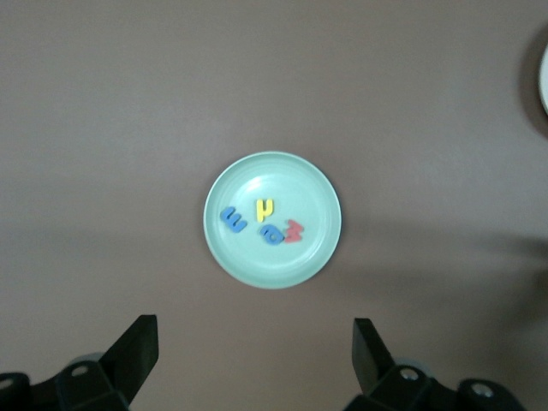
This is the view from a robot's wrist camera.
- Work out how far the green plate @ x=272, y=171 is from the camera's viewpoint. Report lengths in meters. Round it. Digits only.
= 0.50
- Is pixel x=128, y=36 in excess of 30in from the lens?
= no
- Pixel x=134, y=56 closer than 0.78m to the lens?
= yes
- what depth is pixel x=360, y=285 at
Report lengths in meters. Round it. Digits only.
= 0.51
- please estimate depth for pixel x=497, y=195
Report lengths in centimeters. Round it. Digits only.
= 49
